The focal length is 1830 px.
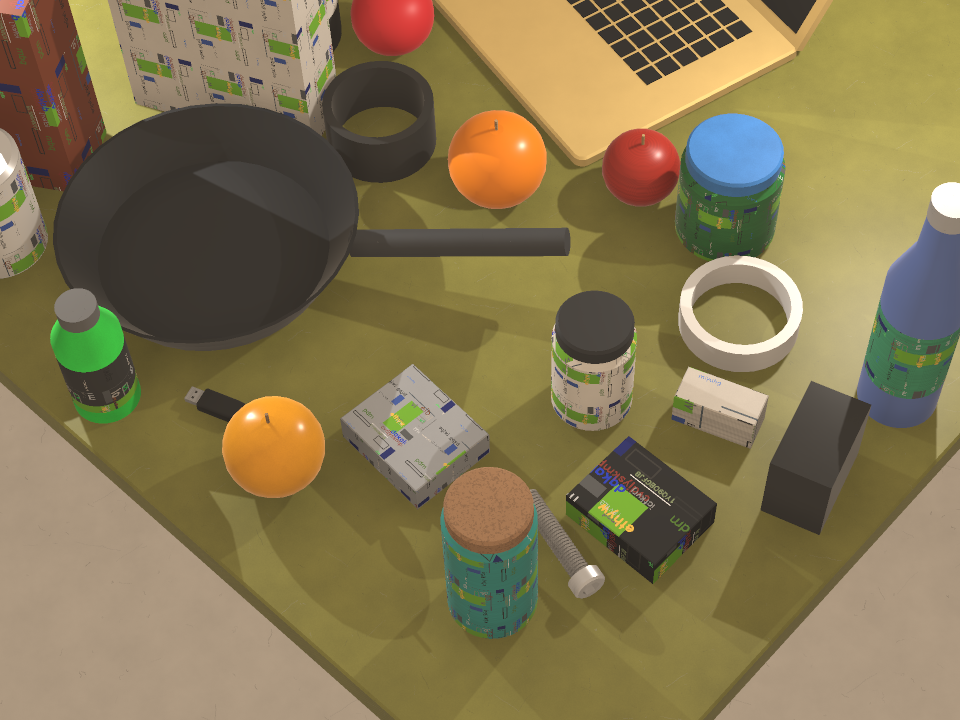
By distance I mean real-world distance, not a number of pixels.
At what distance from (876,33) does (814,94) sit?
0.092 m

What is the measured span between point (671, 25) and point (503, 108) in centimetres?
16.7

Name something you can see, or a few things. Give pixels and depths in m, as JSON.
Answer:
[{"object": "bottle", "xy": [94, 358], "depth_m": 1.319}, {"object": "block", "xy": [815, 457], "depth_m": 1.276}]

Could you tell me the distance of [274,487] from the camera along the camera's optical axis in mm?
1305

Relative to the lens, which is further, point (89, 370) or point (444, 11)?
point (444, 11)

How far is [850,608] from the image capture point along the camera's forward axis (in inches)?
80.10

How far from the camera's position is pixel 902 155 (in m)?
1.513

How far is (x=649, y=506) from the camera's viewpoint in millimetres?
1300

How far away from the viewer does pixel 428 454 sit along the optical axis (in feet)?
4.369

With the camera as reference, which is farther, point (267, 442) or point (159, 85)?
point (159, 85)

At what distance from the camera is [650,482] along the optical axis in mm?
1311

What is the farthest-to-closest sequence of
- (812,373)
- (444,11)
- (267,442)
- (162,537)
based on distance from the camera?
(162,537) > (444,11) > (812,373) > (267,442)

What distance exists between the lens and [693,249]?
1.449 meters

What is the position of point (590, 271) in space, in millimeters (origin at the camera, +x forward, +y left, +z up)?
(1454, -88, 70)

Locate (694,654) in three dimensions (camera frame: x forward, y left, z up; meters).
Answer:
(1.267, -0.148, -0.203)

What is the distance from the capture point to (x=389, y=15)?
5.048ft

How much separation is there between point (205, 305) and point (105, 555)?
739 millimetres

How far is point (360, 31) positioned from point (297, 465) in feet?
1.434
